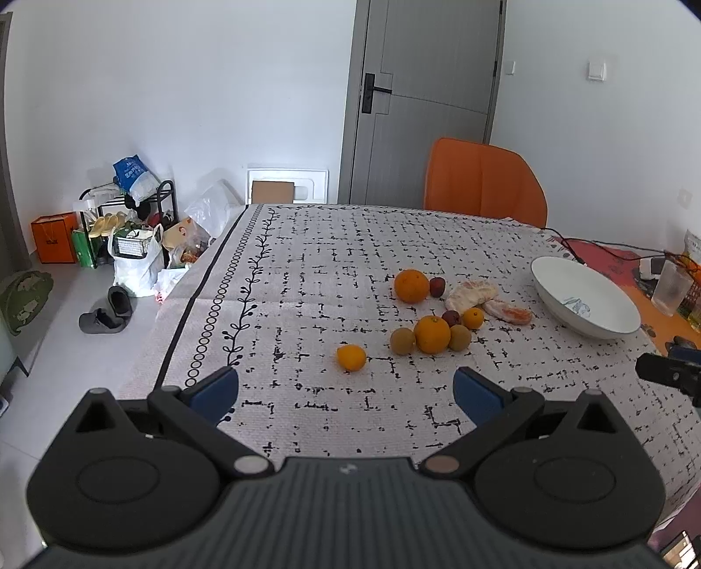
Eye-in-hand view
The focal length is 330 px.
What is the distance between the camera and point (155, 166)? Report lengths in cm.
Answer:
161.4 cm
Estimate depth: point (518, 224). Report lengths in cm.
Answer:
70.7 cm
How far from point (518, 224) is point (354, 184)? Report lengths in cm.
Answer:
126.6 cm
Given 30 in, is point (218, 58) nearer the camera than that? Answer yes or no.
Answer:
no
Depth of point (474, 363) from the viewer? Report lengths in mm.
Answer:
310 mm
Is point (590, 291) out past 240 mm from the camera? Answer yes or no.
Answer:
yes
